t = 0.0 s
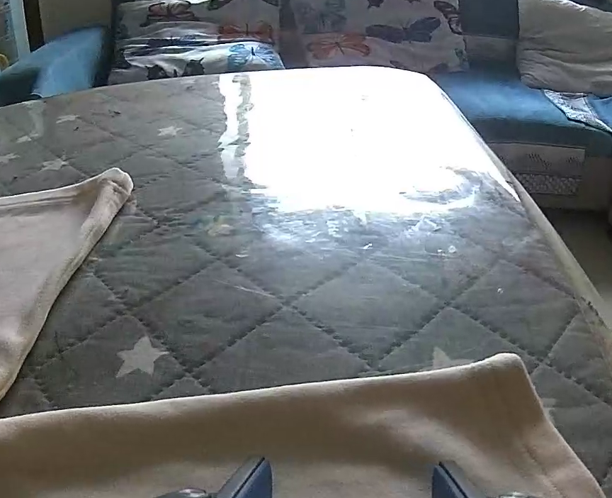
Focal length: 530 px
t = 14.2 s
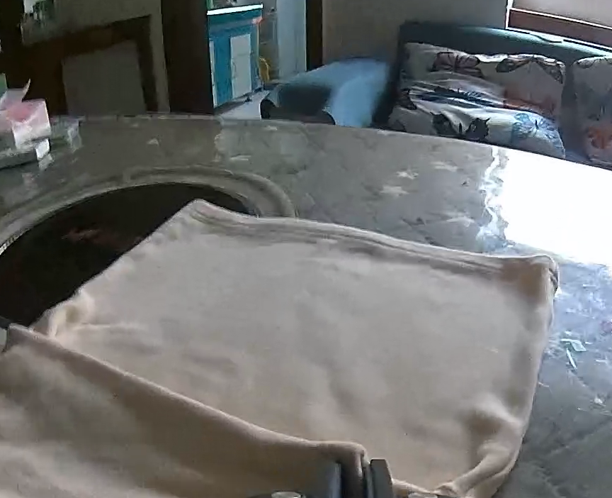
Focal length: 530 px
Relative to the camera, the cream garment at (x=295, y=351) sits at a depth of 10.3 in.
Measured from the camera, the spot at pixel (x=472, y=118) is 63.1 in away.
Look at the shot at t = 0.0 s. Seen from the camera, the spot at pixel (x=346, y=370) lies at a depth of 7.8 in.
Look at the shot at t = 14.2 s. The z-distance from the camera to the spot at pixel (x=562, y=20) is 76.6 in.
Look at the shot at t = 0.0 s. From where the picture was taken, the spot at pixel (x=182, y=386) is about 7.6 in away.
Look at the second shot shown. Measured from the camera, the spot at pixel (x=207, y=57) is 103.9 in away.
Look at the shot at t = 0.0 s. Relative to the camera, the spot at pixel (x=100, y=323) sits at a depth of 8.8 in.
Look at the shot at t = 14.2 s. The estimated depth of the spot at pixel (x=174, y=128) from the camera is 27.0 in.
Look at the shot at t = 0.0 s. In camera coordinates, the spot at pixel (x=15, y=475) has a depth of 5.8 in.
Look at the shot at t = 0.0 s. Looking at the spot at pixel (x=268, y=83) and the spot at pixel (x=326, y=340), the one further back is the spot at pixel (x=268, y=83).
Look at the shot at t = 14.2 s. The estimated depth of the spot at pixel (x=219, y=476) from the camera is 6.5 in.
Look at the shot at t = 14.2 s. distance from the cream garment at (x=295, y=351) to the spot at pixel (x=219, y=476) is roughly 4.1 in
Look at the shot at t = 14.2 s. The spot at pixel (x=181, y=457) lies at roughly 6.8 in from the camera.
